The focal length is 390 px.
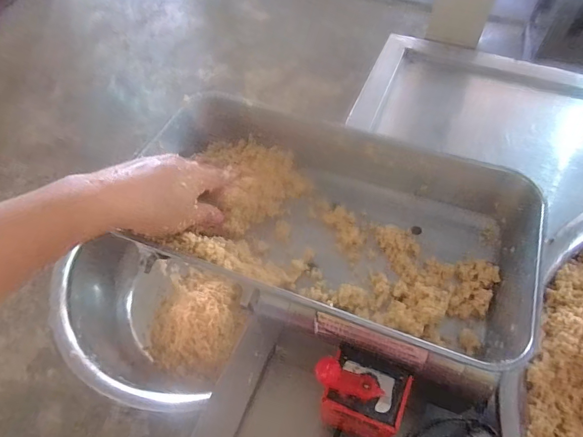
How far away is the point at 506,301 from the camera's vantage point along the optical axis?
334 millimetres

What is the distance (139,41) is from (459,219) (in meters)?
2.437

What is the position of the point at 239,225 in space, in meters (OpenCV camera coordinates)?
(-0.054, 0.007, 0.420)

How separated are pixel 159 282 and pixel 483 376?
825 millimetres

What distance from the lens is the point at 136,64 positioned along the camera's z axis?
2240 mm

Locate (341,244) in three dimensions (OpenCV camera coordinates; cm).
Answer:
(5.3, 2.7, 40.5)

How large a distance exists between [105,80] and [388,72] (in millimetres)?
1771

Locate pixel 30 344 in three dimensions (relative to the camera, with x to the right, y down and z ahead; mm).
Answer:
(-858, 418, 1375)

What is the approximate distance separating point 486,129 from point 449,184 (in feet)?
1.654

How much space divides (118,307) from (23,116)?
156.2 cm

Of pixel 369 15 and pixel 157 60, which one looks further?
pixel 369 15

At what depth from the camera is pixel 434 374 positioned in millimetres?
367

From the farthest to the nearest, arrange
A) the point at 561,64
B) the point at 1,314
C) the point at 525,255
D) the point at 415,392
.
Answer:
the point at 561,64
the point at 1,314
the point at 415,392
the point at 525,255

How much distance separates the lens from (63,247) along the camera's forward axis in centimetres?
29.0

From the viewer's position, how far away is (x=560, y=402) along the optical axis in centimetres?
35.8

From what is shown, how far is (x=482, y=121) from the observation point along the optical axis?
830mm

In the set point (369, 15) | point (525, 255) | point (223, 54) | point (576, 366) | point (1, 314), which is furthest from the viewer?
point (369, 15)

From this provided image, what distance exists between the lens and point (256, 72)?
7.096 ft

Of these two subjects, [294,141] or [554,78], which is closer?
[294,141]

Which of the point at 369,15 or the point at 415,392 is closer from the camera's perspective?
the point at 415,392

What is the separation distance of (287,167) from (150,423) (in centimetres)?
111.8

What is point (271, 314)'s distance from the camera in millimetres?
416

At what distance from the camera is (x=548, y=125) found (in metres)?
0.821
